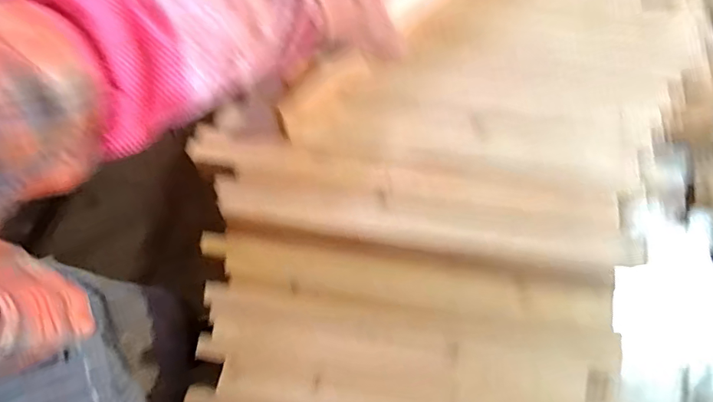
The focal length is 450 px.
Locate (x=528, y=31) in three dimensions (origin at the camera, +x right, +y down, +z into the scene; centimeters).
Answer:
(21.3, -21.0, 56.0)

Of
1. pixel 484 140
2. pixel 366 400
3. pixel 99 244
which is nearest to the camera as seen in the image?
pixel 366 400

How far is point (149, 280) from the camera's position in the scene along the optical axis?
119.0cm

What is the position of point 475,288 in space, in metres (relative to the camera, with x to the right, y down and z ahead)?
(0.138, 0.102, 0.524)

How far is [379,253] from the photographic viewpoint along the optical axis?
545 mm

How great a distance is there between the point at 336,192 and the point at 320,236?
7.7cm

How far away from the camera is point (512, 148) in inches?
20.92

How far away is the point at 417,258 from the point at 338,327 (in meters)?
0.122

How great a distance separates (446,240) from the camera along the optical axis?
491 millimetres

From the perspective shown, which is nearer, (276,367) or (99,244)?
(276,367)

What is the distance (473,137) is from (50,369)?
44.9cm

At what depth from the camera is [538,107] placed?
548 millimetres

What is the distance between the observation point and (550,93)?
553mm

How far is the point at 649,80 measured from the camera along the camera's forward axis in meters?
0.575

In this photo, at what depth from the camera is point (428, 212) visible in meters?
0.494

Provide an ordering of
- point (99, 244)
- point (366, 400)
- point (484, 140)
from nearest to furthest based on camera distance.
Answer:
1. point (366, 400)
2. point (484, 140)
3. point (99, 244)

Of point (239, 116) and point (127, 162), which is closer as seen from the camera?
point (239, 116)

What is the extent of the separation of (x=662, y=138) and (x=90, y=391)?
2.079ft

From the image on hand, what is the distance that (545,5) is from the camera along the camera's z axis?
0.569 metres

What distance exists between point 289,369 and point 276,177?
0.209 metres

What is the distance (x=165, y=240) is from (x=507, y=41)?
1017 millimetres

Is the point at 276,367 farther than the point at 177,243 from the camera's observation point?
No

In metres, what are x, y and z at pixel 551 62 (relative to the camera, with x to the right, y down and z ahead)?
(0.242, -0.172, 0.562)
